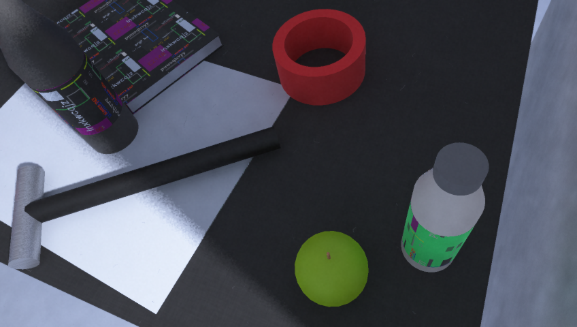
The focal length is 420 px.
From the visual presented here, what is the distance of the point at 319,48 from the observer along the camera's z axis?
51.7 cm

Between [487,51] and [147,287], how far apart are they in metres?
0.45

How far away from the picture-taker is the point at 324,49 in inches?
20.41

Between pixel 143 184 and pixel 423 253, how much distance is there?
0.28 metres

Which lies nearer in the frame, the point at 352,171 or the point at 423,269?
the point at 423,269

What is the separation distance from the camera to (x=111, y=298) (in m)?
0.40

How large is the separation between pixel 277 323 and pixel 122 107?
28.6 centimetres

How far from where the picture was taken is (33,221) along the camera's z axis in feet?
1.41

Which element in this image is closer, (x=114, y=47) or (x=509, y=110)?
(x=509, y=110)

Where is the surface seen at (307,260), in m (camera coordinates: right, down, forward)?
(0.015, 0.078, 0.333)

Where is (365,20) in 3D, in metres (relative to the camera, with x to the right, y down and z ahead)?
(0.098, -0.184, 0.533)

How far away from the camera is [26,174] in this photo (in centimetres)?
45.4

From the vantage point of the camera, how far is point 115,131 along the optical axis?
46.1 cm

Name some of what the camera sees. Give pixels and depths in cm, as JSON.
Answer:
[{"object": "hammer", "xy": [114, 189], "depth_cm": 43.1}, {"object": "bottle", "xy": [445, 207], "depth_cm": 26.7}, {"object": "book", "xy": [141, 44], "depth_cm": 54.2}]

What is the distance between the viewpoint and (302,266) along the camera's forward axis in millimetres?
335

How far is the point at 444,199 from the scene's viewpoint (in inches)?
10.37

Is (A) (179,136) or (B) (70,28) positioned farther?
(B) (70,28)

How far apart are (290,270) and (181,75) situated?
289 millimetres
